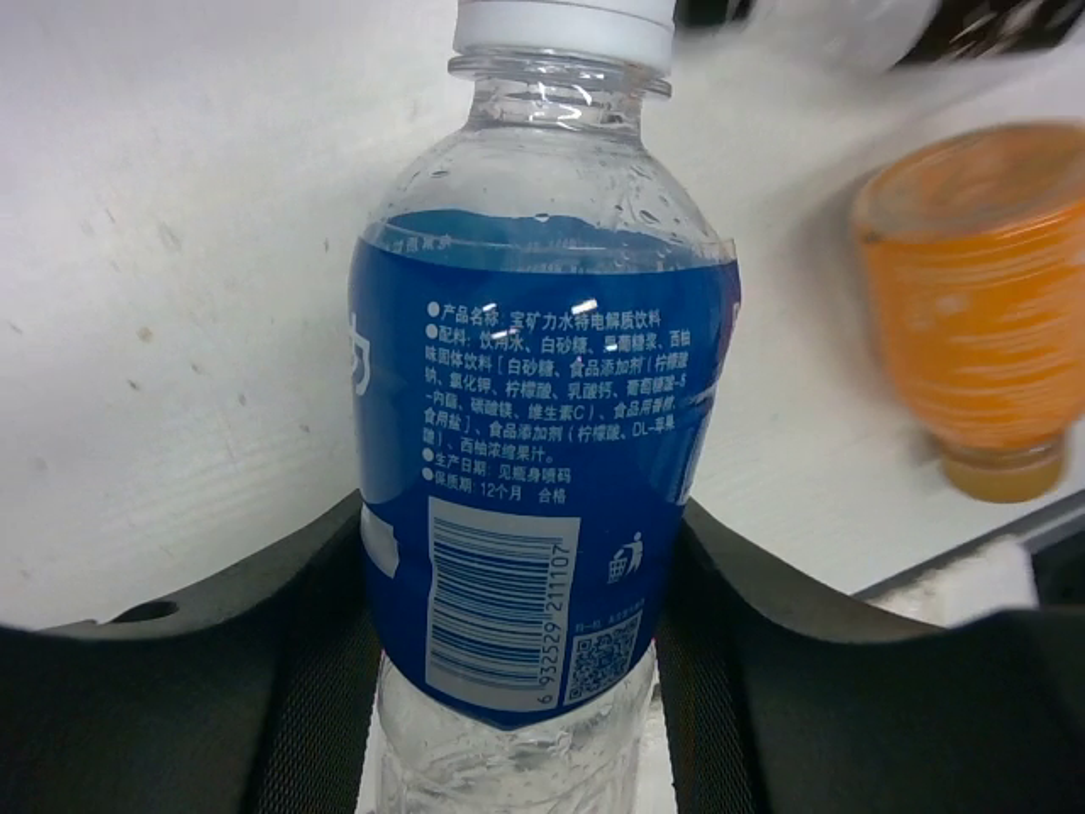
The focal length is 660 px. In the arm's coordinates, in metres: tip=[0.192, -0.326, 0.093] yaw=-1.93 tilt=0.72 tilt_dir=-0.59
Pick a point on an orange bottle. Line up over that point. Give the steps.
Orange bottle: at (970, 228)
Spot straight below the gripper: (517, 521)
Gap right in the picture ≈ 0.126 m
Gap up in the picture ≈ 0.070 m
Picture right, in the arm's axes = (cos(yaw), sin(yaw)) = (cos(-1.93), sin(-1.93)) = (-0.352, -0.936)
Picture up, in the arm's axes = (-sin(yaw), cos(yaw)) = (0.936, -0.352)
Move = gap right × picture right + gap up × picture up = 0.126 × (-0.352, -0.936) + 0.070 × (0.936, -0.352) = (0.021, -0.143) m
Goal = tip + move = (0.192, -0.326) + (0.021, -0.143) = (0.213, -0.469) m
Distance to move = √(0.021² + (-0.143)²) = 0.145 m
Lined up before the move (within 0.02 m)? 0.145 ≥ 0.02, so no
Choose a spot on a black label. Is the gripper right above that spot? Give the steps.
Black label: at (970, 29)
Spot straight below the gripper: (517, 521)
Gap right in the picture ≈ 0.122 m
Gap up in the picture ≈ 0.121 m
Picture right, in the arm's axes = (cos(yaw), sin(yaw)) = (cos(-1.93), sin(-1.93)) = (-0.352, -0.936)
Picture up, in the arm's axes = (-sin(yaw), cos(yaw)) = (0.936, -0.352)
Move = gap right × picture right + gap up × picture up = 0.122 × (-0.352, -0.936) + 0.121 × (0.936, -0.352) = (0.070, -0.157) m
Goal = tip + move = (0.192, -0.326) + (0.070, -0.157) = (0.262, -0.483) m
Distance to move = √(0.070² + (-0.157)²) = 0.172 m
Lined up (within 0.02 m)? 0.172 ≥ 0.02, so no
